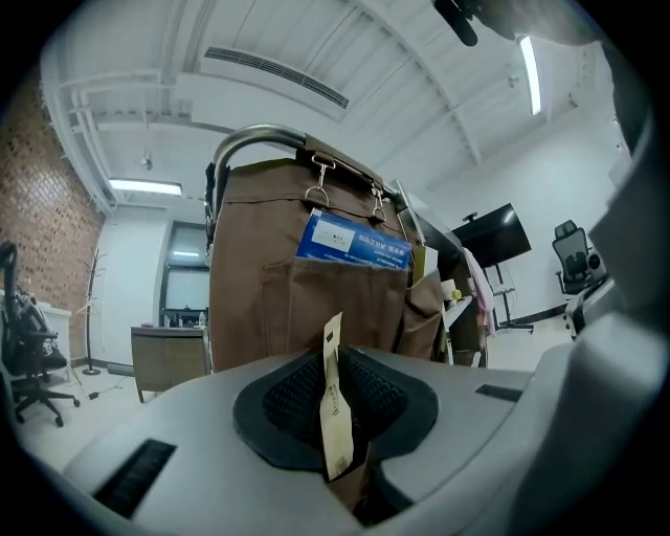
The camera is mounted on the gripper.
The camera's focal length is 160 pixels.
Question: Measure the blue packet at 354,242 to point 410,299, straight line. Tell me briefly.
Answer: distance from the blue packet at 354,242 to point 410,299 is roughly 7.4 cm

Question: Give a pixel on the thin tan paper packet, and its distance along the optical axis in centimetres.
Answer: 333,334, 10.8 cm

